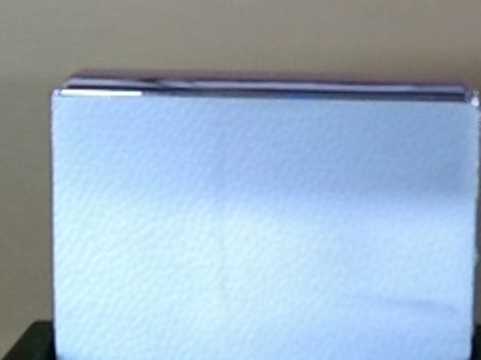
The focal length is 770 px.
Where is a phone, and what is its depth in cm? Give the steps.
Pixel: (265, 237)
Edges: (54, 307), (472, 318)
Apparent span = sqrt((472 - 54)^2 + (318 - 307)^2) = 418 px
Real span: about 7.4 cm
Distance = focal length * real span / apparent span = 770 * 7.4 / 418 = 13.6 cm
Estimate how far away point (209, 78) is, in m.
0.139
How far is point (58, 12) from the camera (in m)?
0.263
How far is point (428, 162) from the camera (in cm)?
13.1
